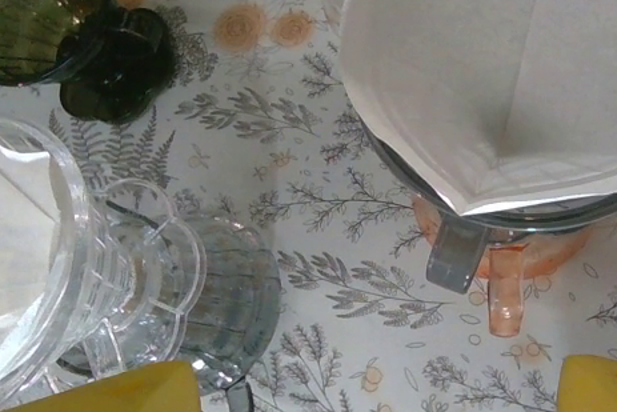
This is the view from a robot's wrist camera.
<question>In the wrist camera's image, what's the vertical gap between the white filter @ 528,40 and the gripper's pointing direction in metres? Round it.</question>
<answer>up: 0.04 m</answer>
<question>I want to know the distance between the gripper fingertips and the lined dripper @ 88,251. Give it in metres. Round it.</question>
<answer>roughly 0.11 m</answer>
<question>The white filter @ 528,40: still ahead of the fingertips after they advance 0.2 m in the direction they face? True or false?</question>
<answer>false</answer>
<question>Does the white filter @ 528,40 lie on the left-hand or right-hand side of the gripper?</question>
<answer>right</answer>
